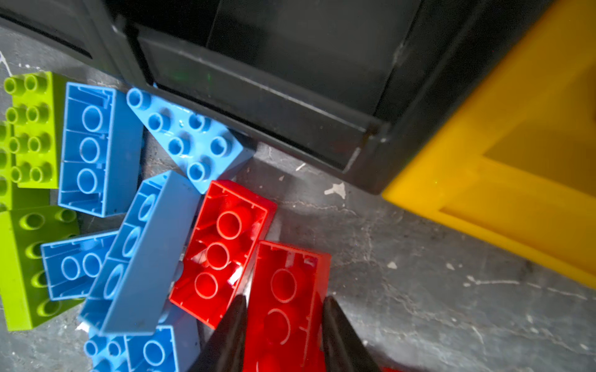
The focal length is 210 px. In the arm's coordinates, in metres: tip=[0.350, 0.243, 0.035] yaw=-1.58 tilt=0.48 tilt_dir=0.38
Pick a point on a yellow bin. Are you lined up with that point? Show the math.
Yellow bin: pixel (501, 176)
Going straight down, the gripper lands at: (282, 304)
Error right in the image ≈ 0.065 m
Error up in the image ≈ 0.054 m
Image right, in the arm's axes = (cos(yaw), sin(yaw)) = (cos(-1.58), sin(-1.58)) = (-0.009, -1.000)
Image up, in the arm's axes = (-sin(yaw), cos(yaw)) = (1.000, -0.009)
Move = error right * image right + error up * image up = 0.065 * (-0.009, -1.000) + 0.054 * (1.000, -0.009) = (0.053, -0.065) m
New position = tip + move = (0.350, 0.243) + (0.053, -0.065) = (0.403, 0.178) m
Length of the move = sqrt(0.053^2 + (-0.065)^2) = 0.084 m
Lined up (within 0.02 m)? 0.084 >= 0.02, so no
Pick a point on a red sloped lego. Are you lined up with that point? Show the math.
Red sloped lego: pixel (237, 213)
Going straight down, the gripper lands at: (282, 304)
Error right in the image ≈ -0.023 m
Error up in the image ≈ 0.038 m
Image right, in the arm's axes = (cos(yaw), sin(yaw)) = (cos(-1.58), sin(-1.58)) = (-0.009, -1.000)
Image up, in the arm's axes = (-sin(yaw), cos(yaw)) = (1.000, -0.009)
Move = error right * image right + error up * image up = -0.023 * (-0.009, -1.000) + 0.038 * (1.000, -0.009) = (0.038, 0.023) m
New position = tip + move = (0.350, 0.243) + (0.038, 0.023) = (0.388, 0.266) m
Length of the move = sqrt(0.038^2 + 0.023^2) = 0.044 m
Lined up (within 0.02 m)? 0.044 >= 0.02, so no
